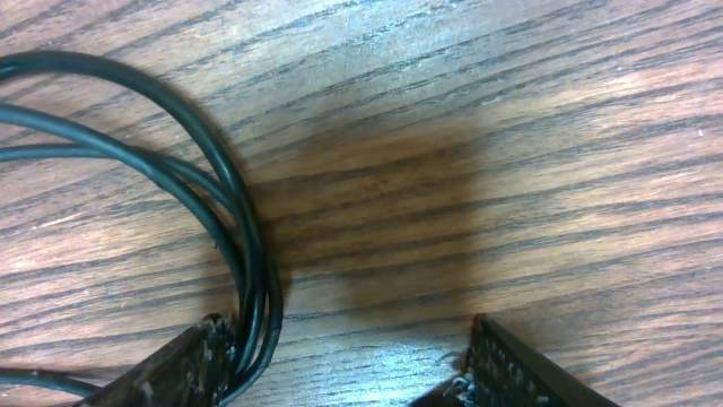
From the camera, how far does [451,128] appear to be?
0.087 metres

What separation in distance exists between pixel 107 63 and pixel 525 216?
0.108m

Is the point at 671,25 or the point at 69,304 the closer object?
the point at 671,25

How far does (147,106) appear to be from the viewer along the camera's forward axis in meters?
0.089

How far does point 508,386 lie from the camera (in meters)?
0.075

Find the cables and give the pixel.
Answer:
(251, 244)

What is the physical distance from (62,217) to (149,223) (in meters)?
0.024

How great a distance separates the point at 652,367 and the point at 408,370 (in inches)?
2.53

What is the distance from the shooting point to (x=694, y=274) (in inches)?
3.57

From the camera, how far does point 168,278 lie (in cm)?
9.8

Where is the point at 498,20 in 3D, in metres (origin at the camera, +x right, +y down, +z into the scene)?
(0.032, -0.041, 0.082)

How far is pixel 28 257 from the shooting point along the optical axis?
0.324ft

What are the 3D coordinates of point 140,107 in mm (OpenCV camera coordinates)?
(-53, -23, 89)

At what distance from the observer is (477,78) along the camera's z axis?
8.4 cm

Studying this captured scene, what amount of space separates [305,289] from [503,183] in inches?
2.24

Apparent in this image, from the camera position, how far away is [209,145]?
8.9cm
